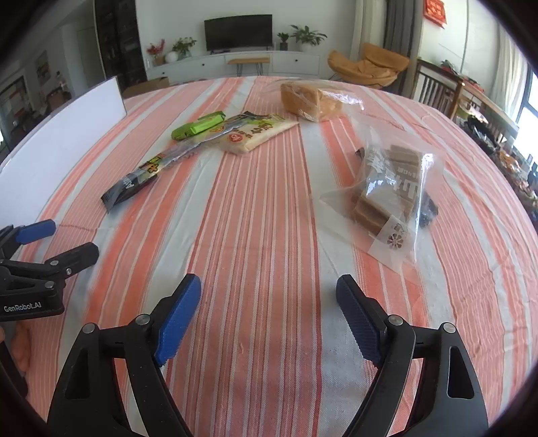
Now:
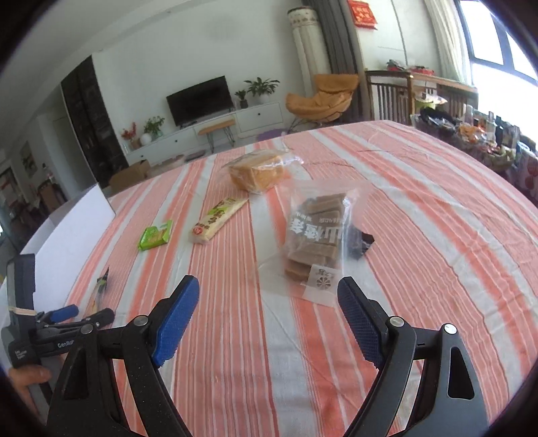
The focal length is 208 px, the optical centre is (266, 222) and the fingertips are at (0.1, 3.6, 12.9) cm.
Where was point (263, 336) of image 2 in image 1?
[317, 292]
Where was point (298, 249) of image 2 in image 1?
[373, 192]
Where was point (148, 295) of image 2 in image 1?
[150, 204]
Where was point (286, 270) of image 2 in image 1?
[354, 212]
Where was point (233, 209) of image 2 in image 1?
[282, 127]
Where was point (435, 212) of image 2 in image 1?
[481, 214]
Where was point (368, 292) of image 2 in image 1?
[431, 268]
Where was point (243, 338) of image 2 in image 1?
[289, 291]
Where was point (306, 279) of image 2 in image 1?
[377, 230]
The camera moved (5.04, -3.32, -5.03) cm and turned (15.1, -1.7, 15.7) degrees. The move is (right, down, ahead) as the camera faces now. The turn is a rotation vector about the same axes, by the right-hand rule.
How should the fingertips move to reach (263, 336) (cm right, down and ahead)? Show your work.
Match in image 1: (317, 292)
Lens distortion: large, but it has little effect on this depth
Without the rotation = (317, 292) rotated by (-15.1, 1.7, -15.7) degrees = (358, 340)
Disparity in x = 358 - 263 = 95 px
Pixels from centre = 358 - 266 = 92 px
Depth = (focal length * move right - pixels from centre * move ahead) / disparity = (208 * 5.04 - 92 * (-5.03)) / 95 = (1048.32 - (-462.76)) / 95 = 1511.08 / 95 = 15.9 cm
Right of the camera ~ -0.2 cm
Down from the camera ~ 9.8 cm
Offset = (right, down, depth) - fingertips = (-0.2, 9.8, 15.9) - (0.1, 3.6, 12.9) = (-0.3, 6.2, 3.0) cm
Would closing now pinch that exact spot? no
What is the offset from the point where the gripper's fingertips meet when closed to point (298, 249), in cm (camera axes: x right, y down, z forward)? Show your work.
Match in image 1: (373, 192)
Lens distortion: too large to triangulate
Depth by eye ~ 18.7 cm
Right of the camera = (x - centre x) * depth / focal length = (298 - 266) * 18.7 / 208 = 2.9 cm
Down from the camera = (y - centre y) * depth / focal length = (249 - 222) * 18.7 / 208 = 2.4 cm
Offset = (right, down, depth) - fingertips = (2.9, 2.4, 18.7) - (0.1, 3.6, 12.9) = (2.8, -1.2, 5.8) cm
Would closing now pinch that exact spot? no
